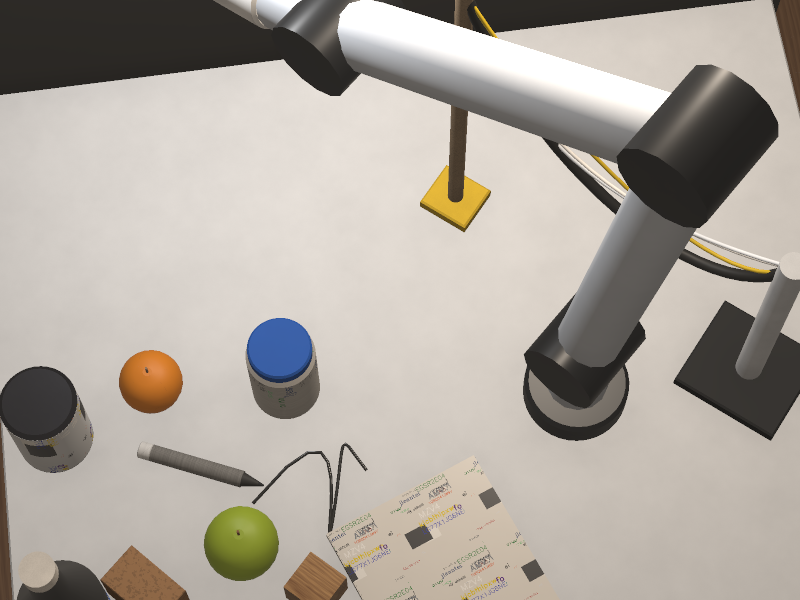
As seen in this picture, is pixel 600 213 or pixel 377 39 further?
pixel 600 213

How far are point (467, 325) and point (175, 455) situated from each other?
0.321 m

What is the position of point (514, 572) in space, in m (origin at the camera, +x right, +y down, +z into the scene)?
(0.110, 0.261, 1.894)

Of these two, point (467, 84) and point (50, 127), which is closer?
point (467, 84)

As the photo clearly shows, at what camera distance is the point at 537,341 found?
1835mm

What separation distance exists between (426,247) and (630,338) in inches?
11.37

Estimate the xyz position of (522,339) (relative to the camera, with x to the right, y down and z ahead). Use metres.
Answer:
(0.123, 0.040, 1.995)

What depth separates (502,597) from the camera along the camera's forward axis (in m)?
1.885

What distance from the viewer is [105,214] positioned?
2.051 meters

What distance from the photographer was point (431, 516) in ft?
6.284

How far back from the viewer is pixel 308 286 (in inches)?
79.48

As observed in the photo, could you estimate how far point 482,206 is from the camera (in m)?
2.048

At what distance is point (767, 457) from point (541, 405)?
23.0 cm

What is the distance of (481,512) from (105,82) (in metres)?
0.619

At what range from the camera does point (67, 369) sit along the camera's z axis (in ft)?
6.516

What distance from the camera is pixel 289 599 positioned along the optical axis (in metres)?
1.892

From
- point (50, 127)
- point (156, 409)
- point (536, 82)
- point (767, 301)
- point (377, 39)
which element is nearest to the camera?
point (536, 82)
